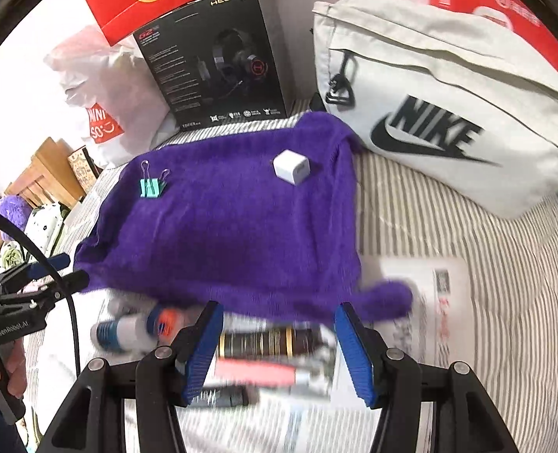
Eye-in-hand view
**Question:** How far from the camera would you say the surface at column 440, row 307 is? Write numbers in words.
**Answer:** Fifteen centimetres

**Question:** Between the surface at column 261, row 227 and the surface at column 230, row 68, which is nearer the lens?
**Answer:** The surface at column 261, row 227

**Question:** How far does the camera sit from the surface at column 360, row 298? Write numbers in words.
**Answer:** Fourteen centimetres

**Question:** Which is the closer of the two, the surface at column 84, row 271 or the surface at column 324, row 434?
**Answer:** The surface at column 324, row 434

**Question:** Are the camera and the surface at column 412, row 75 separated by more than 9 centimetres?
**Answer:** Yes

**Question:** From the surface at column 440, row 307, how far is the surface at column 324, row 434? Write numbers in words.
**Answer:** Thirteen centimetres

